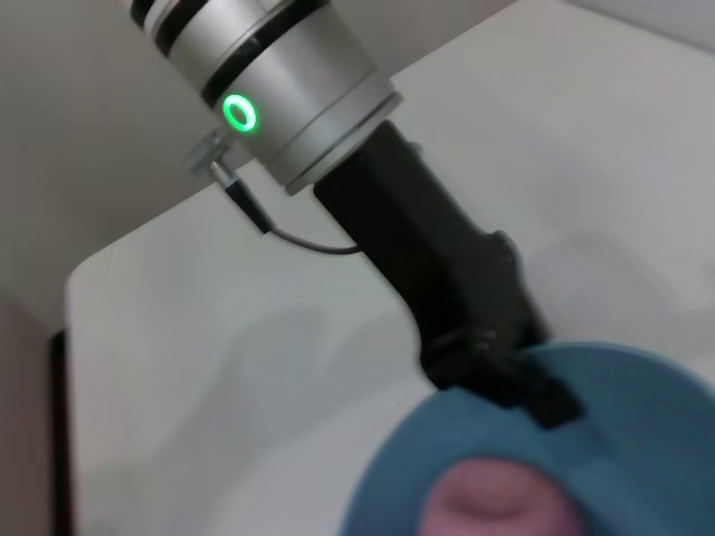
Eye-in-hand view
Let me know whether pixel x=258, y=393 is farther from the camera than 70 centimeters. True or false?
false
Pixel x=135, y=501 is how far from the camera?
48.4 centimeters
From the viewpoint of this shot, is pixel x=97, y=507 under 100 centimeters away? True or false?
true
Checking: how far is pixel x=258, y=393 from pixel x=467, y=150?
28.6 centimeters
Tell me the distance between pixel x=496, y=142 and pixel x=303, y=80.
34.8 centimeters
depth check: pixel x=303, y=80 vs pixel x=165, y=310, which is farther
pixel x=165, y=310
